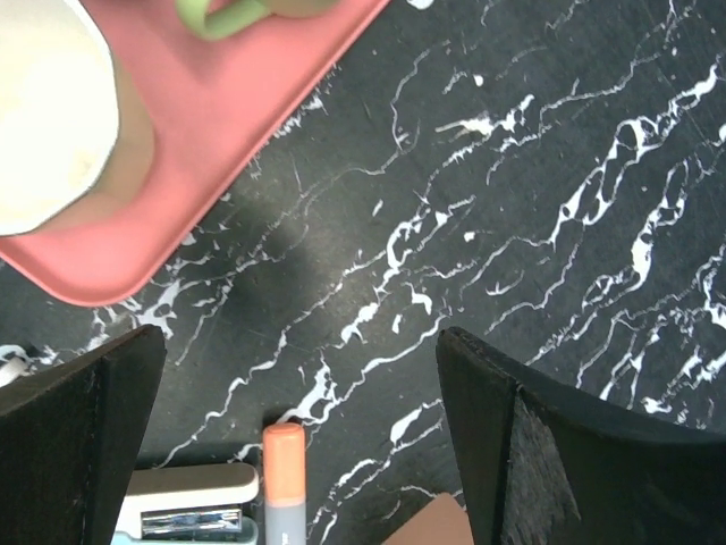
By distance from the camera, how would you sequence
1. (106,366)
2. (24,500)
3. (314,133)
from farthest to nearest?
(314,133) → (106,366) → (24,500)

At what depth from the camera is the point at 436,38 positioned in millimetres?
283

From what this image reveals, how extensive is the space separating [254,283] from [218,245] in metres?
0.029

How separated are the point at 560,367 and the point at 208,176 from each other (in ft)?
0.814

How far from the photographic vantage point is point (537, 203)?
0.310 metres

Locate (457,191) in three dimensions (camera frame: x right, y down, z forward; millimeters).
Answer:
(55, -48, 296)

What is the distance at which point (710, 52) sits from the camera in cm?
32.9

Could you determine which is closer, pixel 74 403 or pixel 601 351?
pixel 74 403

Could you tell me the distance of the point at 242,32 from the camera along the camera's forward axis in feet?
0.837

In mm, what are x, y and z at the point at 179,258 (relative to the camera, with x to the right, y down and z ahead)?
(-100, -8, 261)

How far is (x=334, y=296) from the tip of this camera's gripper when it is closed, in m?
0.137

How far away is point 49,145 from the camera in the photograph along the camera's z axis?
144 millimetres

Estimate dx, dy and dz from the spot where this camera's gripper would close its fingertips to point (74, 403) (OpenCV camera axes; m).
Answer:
(-0.036, 0.006, -0.057)

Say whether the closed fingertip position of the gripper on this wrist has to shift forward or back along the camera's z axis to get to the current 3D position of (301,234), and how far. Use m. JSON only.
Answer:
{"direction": "forward", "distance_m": 0.128}

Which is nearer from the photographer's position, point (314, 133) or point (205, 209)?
point (205, 209)

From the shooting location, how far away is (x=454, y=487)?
0.318 metres

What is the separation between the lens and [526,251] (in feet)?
1.023

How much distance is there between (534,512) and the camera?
86 mm

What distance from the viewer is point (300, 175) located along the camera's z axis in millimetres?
272

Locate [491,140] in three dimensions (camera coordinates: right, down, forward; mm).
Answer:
(75, -78, 298)

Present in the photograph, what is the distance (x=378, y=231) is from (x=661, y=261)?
194mm

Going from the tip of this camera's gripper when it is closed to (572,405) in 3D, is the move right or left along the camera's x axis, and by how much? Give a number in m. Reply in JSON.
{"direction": "right", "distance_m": 0.056}

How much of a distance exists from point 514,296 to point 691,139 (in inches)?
6.13

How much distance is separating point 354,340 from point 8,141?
7.78 inches

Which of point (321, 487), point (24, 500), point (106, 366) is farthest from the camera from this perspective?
point (321, 487)

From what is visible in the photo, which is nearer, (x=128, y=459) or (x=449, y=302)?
(x=128, y=459)
